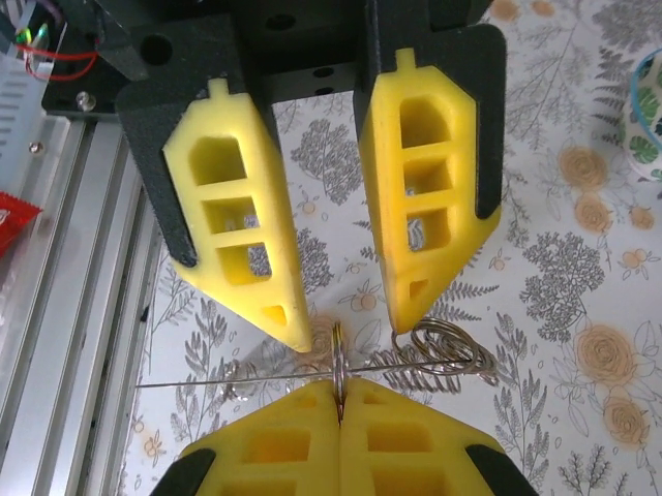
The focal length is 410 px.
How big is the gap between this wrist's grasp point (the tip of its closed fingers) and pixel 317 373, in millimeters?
169

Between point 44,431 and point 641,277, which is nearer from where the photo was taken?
point 44,431

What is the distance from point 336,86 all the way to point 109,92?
0.868 feet

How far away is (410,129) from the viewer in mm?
93

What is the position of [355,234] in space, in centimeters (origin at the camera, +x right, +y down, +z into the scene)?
(1.5, -1.0, 29.3)

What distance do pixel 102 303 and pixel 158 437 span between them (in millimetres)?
95

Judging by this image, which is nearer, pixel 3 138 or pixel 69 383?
pixel 69 383

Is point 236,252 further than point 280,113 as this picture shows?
No

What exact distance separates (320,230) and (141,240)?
128 millimetres

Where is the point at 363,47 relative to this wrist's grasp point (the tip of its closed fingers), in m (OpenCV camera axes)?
(0.006, -0.083, 0.001)

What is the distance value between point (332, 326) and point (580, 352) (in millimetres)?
170

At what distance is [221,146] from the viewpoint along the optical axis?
0.086 meters

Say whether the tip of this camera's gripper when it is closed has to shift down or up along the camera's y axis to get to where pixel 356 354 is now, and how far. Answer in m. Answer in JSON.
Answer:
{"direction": "down", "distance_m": 0.034}

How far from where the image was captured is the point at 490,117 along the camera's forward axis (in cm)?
8.4

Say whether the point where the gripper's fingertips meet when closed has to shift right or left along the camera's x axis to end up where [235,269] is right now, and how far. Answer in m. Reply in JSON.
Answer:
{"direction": "left", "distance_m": 0.025}

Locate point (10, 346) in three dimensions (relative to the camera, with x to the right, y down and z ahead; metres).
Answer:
(-0.205, 0.063, 0.253)

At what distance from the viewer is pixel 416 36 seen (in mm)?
78

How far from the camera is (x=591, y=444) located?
0.253 meters

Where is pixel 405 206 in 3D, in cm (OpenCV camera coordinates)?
(1.6, -0.9, 8.9)

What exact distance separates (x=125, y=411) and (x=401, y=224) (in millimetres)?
237

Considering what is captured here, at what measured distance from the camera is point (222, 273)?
3.58 inches

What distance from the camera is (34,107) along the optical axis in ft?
1.029

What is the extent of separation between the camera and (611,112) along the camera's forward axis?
34.5 centimetres

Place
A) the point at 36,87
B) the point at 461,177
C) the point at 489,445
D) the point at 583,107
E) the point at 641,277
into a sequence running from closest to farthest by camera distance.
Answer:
the point at 489,445, the point at 461,177, the point at 641,277, the point at 36,87, the point at 583,107

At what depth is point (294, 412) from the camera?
74 mm

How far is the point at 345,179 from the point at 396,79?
22.8cm

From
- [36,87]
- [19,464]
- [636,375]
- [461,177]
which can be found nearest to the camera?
[461,177]
